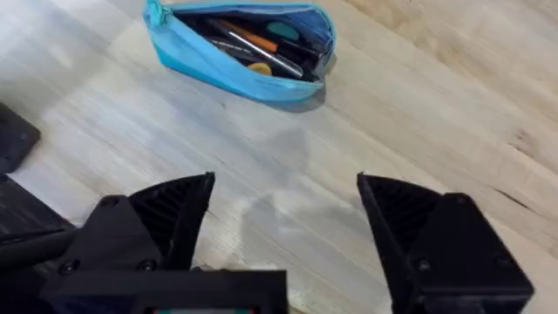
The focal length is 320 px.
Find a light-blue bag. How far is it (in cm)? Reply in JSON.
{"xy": [187, 52], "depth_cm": 38.2}
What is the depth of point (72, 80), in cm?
43.6
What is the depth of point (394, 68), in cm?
42.5
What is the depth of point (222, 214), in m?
0.411
